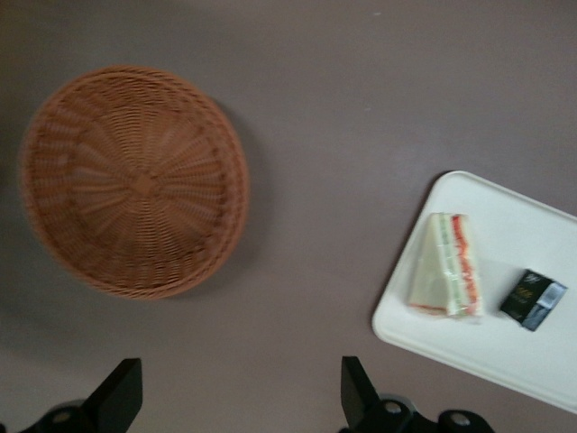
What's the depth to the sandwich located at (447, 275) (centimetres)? 42.9 centimeters
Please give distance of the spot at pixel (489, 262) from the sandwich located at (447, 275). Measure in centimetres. 11.1 centimeters
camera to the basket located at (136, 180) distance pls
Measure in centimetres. 47.5 centimeters
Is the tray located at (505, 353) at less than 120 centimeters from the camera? yep
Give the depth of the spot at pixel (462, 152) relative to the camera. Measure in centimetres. 47.2 centimeters
